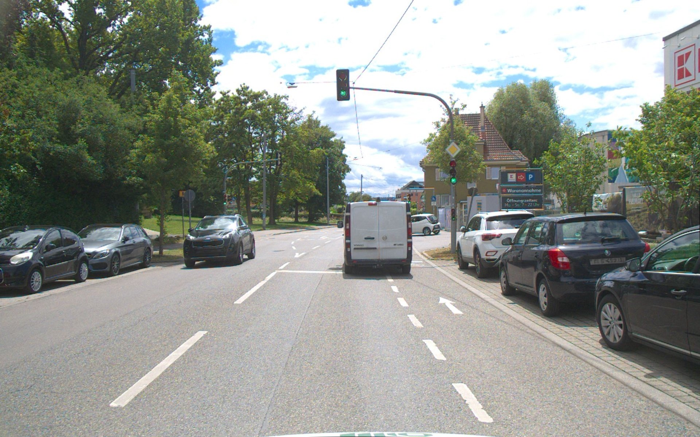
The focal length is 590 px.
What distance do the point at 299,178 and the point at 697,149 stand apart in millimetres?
63880

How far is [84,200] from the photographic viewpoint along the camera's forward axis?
2483 centimetres

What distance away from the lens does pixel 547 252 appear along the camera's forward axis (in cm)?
893

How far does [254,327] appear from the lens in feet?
26.5

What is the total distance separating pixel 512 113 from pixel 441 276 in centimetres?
6214

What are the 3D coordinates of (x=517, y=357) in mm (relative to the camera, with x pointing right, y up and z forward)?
(1796, -1507, 6546)

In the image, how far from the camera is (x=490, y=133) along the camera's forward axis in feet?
216

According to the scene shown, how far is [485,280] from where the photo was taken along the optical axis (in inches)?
545

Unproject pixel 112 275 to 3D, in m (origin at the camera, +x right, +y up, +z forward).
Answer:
(-7.13, -1.68, 17.27)

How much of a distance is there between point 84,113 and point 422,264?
1407 cm

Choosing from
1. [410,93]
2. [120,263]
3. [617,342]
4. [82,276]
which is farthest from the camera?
[410,93]

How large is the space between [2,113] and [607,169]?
20485mm

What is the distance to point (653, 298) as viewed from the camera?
236 inches

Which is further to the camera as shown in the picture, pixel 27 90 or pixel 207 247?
pixel 27 90

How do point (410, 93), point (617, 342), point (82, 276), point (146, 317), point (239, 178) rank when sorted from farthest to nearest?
point (239, 178) > point (410, 93) > point (82, 276) > point (146, 317) > point (617, 342)

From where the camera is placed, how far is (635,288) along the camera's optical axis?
20.4ft

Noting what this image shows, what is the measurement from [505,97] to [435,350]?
7101cm

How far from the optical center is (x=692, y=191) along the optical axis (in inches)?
569

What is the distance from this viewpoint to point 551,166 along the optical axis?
885 inches

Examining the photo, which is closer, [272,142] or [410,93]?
[410,93]

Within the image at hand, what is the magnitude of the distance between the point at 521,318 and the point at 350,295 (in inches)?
147

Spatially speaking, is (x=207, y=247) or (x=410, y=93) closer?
(x=207, y=247)

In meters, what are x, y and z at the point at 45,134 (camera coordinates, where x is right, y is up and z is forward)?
(-11.39, 2.82, 21.62)
